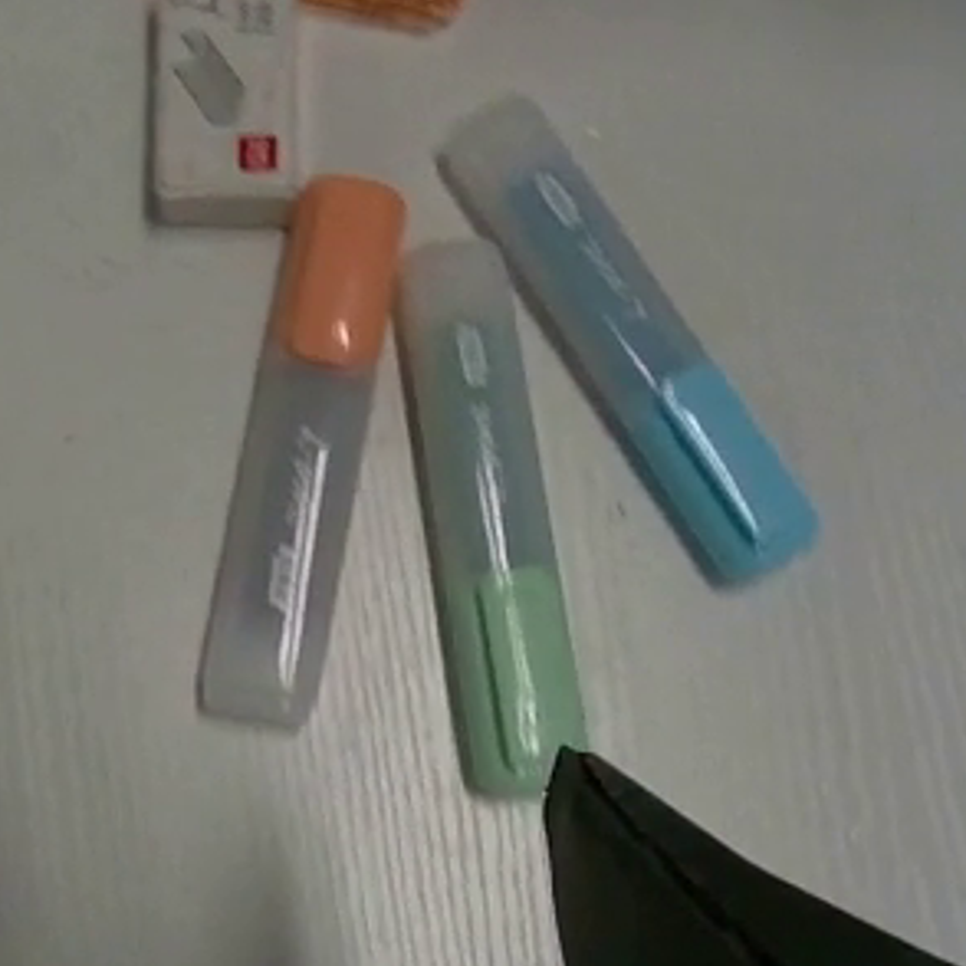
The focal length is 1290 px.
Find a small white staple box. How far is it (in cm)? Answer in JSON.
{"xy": [228, 14], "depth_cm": 27.7}
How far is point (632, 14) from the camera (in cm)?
30.1
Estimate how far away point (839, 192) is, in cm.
29.7
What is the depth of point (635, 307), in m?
0.27
